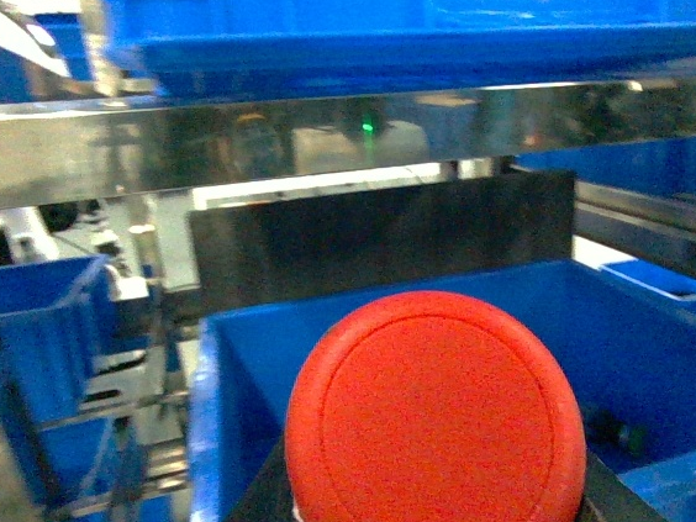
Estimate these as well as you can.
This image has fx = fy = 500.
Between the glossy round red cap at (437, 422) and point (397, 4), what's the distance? around 8.2 in
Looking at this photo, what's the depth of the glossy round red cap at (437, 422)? around 2.5 in
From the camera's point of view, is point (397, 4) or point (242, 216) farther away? point (242, 216)
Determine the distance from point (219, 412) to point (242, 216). around 8.9 in
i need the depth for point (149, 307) around 40.5 in
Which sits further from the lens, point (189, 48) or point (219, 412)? point (219, 412)
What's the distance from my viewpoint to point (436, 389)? around 2.6 in
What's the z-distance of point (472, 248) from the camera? around 23.8 in
